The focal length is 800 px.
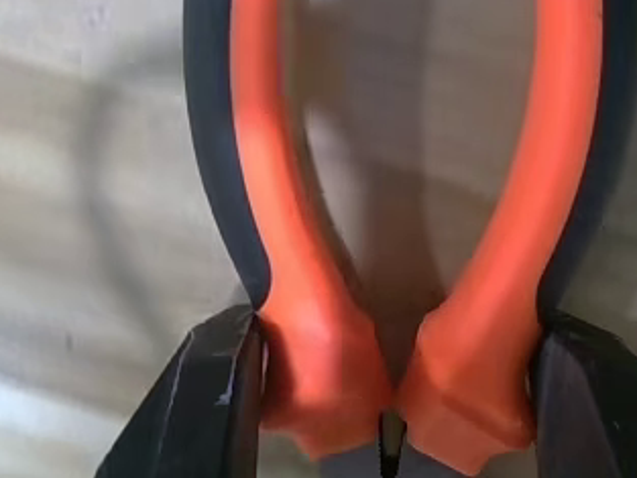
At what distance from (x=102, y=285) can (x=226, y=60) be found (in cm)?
4.9

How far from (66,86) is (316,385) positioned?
6.2cm

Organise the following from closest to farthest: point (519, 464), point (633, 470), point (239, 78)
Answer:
point (633, 470) < point (239, 78) < point (519, 464)

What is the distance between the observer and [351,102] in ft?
0.404

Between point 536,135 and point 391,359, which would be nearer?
point 536,135

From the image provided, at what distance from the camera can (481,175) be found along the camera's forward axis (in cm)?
12.2

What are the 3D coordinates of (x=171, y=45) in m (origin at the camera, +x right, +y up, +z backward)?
(-0.023, 0.030, -0.126)

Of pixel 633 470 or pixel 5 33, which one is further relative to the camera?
pixel 5 33

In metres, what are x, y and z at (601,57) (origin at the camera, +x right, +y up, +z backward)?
(0.035, 0.023, -0.102)

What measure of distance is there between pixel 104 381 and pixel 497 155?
7.7 cm

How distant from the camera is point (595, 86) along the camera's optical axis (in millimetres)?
102

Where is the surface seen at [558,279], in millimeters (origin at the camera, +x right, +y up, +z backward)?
(33, -6, -110)

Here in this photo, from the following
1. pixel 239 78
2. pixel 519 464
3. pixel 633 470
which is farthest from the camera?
pixel 519 464

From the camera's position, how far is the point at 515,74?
118 millimetres

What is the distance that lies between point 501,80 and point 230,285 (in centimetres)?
5.3

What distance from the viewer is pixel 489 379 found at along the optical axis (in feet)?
0.368

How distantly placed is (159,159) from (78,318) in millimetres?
32

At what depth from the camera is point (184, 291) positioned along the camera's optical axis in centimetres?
13.5

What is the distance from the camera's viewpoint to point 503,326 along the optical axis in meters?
0.110

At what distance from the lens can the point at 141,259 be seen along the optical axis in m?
0.134

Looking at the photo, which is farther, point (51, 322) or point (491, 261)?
point (51, 322)

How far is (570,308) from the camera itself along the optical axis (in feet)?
0.406
